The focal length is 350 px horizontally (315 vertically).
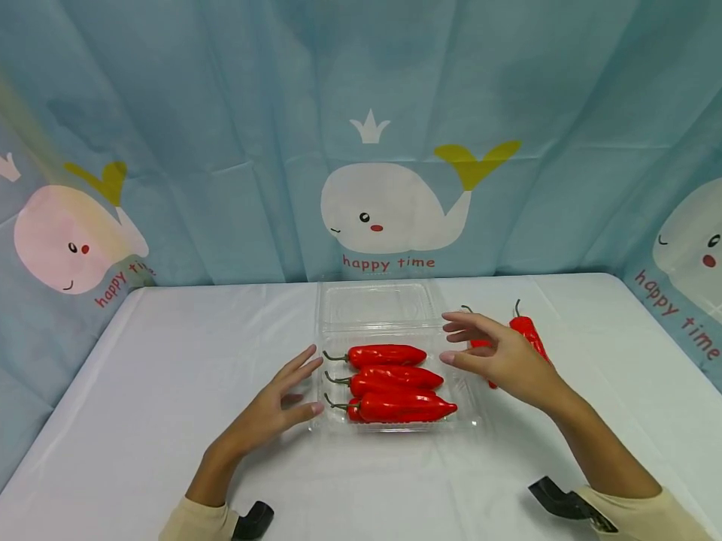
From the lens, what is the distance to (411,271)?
0.72 metres

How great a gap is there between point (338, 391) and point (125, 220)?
1.648ft

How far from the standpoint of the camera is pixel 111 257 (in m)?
0.66

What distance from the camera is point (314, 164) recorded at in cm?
55.1

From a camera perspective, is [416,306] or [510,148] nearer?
[510,148]

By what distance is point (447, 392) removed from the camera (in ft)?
1.76

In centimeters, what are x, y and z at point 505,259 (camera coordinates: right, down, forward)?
(28.8, -2.5, 73.6)

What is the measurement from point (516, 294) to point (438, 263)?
0.16 m

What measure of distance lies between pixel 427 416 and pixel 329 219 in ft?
1.27

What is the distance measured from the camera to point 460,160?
1.739ft

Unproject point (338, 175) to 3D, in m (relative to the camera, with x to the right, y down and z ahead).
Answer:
(-0.038, -0.171, 0.568)

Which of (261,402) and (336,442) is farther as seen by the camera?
(336,442)

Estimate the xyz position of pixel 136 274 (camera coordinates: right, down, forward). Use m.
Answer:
(-0.491, 0.010, 0.721)

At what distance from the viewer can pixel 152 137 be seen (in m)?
0.48

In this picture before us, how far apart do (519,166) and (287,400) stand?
0.53 metres

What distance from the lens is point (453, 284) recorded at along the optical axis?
721 millimetres

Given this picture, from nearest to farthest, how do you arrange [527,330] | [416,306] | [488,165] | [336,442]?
[336,442] < [488,165] < [527,330] < [416,306]

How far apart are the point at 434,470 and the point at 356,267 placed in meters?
0.40

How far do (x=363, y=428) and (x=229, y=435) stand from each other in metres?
0.19

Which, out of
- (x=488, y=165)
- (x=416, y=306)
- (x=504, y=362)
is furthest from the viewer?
(x=416, y=306)

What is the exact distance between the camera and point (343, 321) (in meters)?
0.65

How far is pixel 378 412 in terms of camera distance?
0.45m

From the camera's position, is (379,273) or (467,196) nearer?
(467,196)
